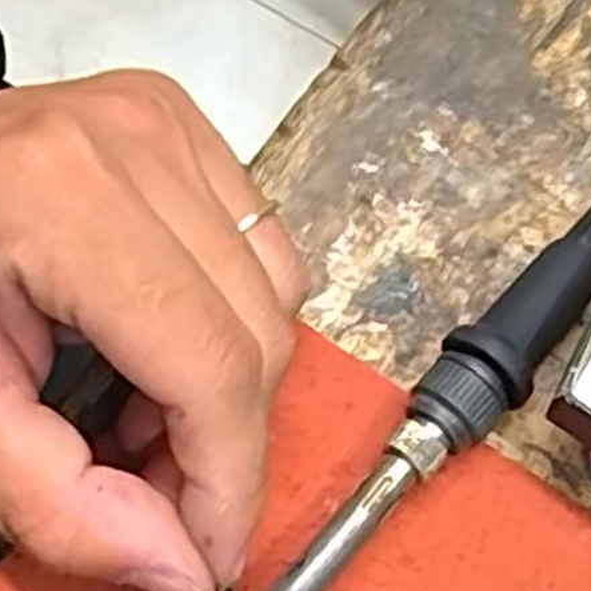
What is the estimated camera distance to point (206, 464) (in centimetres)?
18.4

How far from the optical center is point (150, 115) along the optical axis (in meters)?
0.197

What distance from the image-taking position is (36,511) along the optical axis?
19.1cm

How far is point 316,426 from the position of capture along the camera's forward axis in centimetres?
23.3

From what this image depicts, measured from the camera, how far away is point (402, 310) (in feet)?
0.816

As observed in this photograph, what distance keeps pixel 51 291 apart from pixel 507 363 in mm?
98

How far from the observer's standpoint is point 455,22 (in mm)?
278

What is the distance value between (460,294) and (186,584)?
10.0 cm

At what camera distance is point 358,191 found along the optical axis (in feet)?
0.850

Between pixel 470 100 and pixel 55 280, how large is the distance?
137 millimetres

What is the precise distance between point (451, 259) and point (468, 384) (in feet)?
0.144

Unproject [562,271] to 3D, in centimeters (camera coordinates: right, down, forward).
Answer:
(6.3, -0.6, 23.6)

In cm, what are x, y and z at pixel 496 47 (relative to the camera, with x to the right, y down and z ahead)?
(5.6, -6.9, 27.6)

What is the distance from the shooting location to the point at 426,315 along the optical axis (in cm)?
24.8

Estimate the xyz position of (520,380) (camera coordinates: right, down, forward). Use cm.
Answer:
(4.9, 1.9, 22.0)

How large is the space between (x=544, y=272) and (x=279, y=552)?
8.8 cm

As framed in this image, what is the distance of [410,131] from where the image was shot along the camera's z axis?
0.876ft
